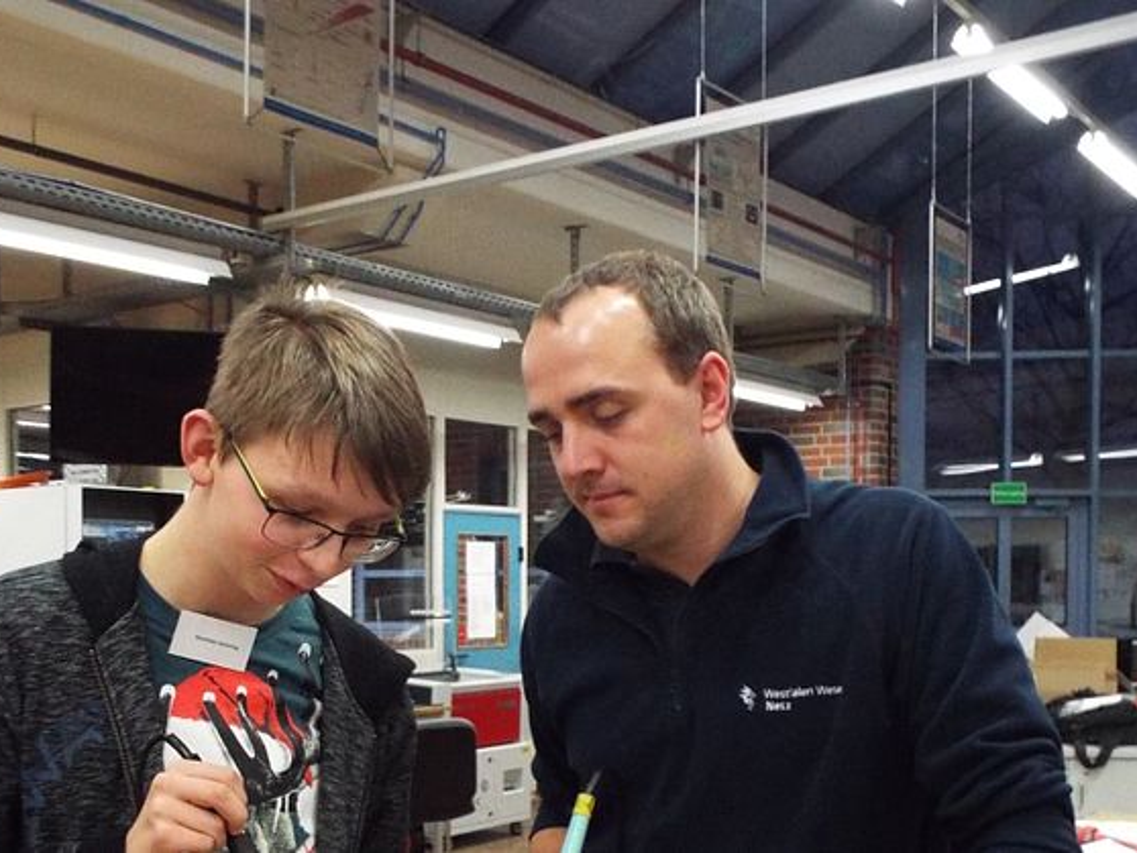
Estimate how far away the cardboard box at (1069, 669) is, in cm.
516.0
